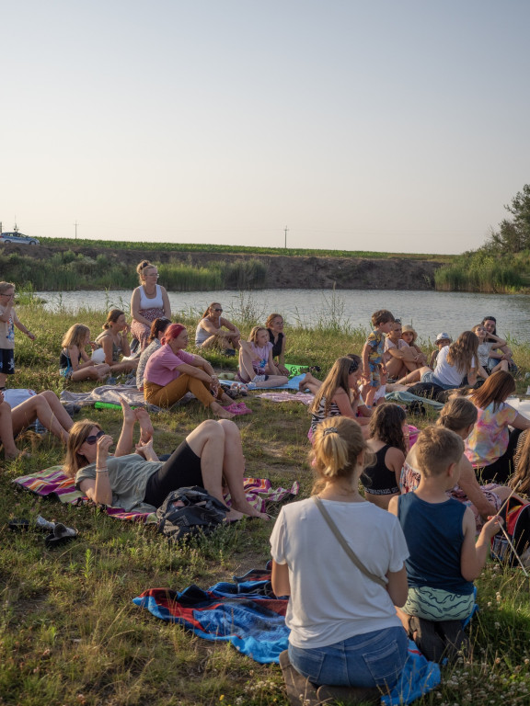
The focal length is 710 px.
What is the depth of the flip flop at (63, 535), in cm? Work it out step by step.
Opposite edges: (44, 544), (76, 530)
Actual size ~ 20.5 cm
Size in the image = sqrt((76 - 44)**2 + (544 - 530)**2) = 35 px
Distance from the camera = focal length * actual size / size in the image = 710 * 20.5 / 35 = 415.9 cm
